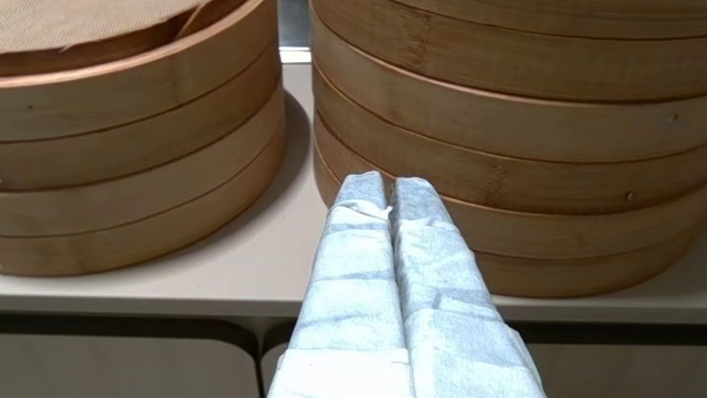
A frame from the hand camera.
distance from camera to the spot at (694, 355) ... 40.3cm
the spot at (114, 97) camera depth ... 32.4cm
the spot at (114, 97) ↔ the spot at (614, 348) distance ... 33.6cm
